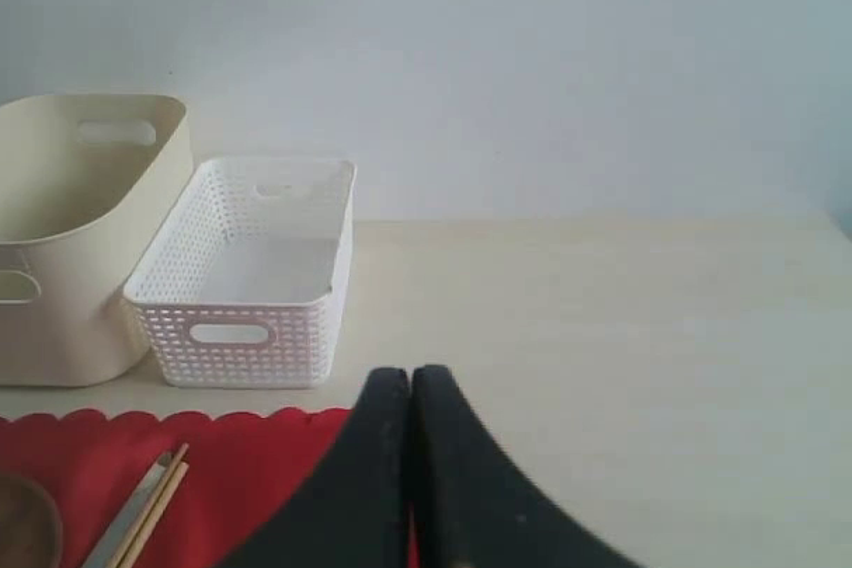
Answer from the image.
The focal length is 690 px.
would 200 millimeters of forward travel leave the gripper short of the cream bin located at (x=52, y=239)
=> yes
For alignment with the cream bin, is a rightward move of the end effector required?
=> no
